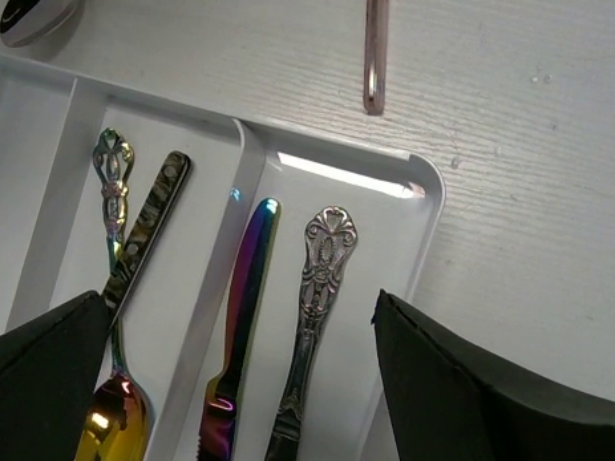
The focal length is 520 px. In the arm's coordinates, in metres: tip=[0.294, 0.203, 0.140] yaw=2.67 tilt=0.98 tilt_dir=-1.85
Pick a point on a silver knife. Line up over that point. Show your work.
Silver knife: pixel (331, 231)
Spot straight below the gripper: (313, 294)
Offset right in the image ≈ 0.009 m
Offset up in the image ≈ 0.033 m
Image right, in the arm's axes = (cos(yaw), sin(yaw)) = (cos(2.67), sin(2.67)) = (-0.891, 0.454)
Image up, in the arm's axes = (-sin(yaw), cos(yaw)) = (-0.454, -0.891)
Move = offset right × image right + offset up × image up = 0.009 × (-0.891, 0.454) + 0.033 × (-0.454, -0.891) = (-0.023, -0.025) m
Target = tip + move = (0.294, 0.203) + (-0.023, -0.025) = (0.271, 0.178) m
Length of the move = √((-0.023)² + (-0.025)²) = 0.034 m
Lined up to begin with (within 0.02 m)? 0.034 ≥ 0.02, so no
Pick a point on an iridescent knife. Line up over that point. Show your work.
Iridescent knife: pixel (218, 421)
Spot straight below the gripper: (313, 294)
Offset right in the image ≈ -0.051 m
Offset up in the image ≈ -0.069 m
Image right, in the arm's axes = (cos(yaw), sin(yaw)) = (cos(2.67), sin(2.67)) = (-0.891, 0.454)
Image up, in the arm's axes = (-sin(yaw), cos(yaw)) = (-0.454, -0.891)
Move = offset right × image right + offset up × image up = -0.051 × (-0.891, 0.454) + (-0.069) × (-0.454, -0.891) = (0.077, 0.038) m
Target = tip + move = (0.294, 0.203) + (0.077, 0.038) = (0.371, 0.241) m
Length of the move = √(0.077² + 0.038²) = 0.086 m
Lined up to begin with (within 0.02 m)? 0.086 ≥ 0.02, so no
